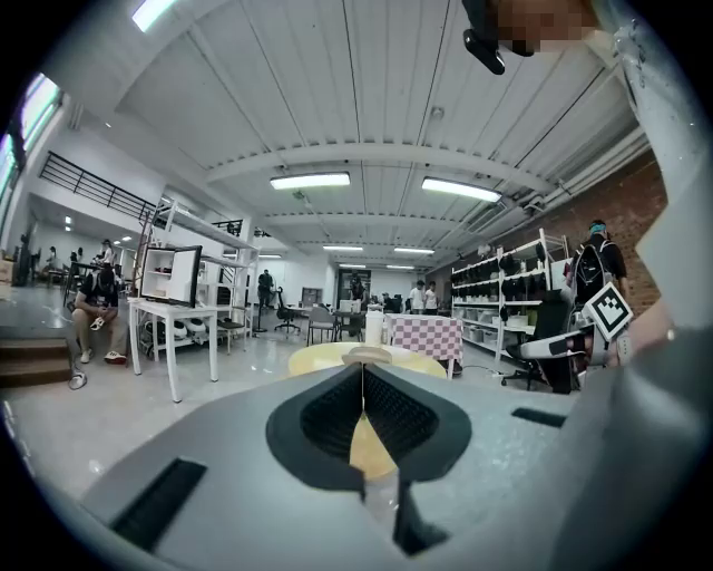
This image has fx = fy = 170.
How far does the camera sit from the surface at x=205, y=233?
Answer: Roughly 219.8 centimetres.
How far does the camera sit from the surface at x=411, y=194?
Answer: Roughly 280.0 centimetres.
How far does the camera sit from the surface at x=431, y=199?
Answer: Roughly 285.4 centimetres.
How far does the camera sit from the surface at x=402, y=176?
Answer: Roughly 236.6 centimetres.
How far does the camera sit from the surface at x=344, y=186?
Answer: Roughly 273.3 centimetres.
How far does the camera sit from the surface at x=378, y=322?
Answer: Roughly 76.4 centimetres.
